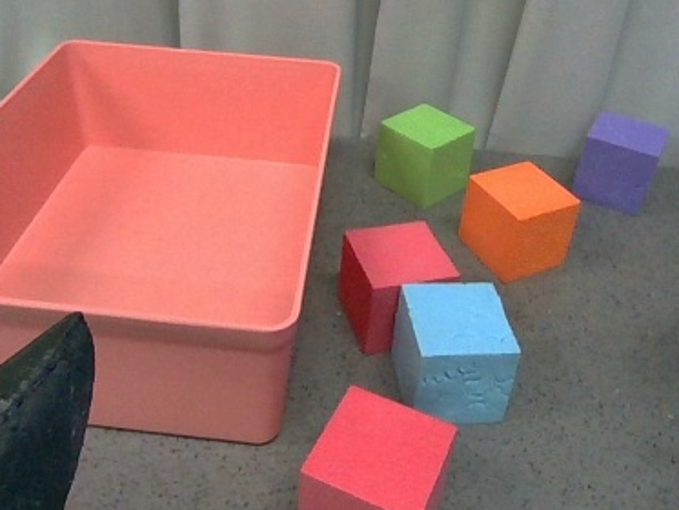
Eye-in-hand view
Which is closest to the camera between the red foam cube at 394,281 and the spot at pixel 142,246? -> red foam cube at 394,281
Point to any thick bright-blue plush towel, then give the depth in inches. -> Not in view.
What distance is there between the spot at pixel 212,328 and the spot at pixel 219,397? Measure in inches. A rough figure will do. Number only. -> 2
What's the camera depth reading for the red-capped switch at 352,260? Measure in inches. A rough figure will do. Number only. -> Not in view.
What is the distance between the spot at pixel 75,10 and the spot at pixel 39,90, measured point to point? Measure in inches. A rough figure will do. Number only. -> 5
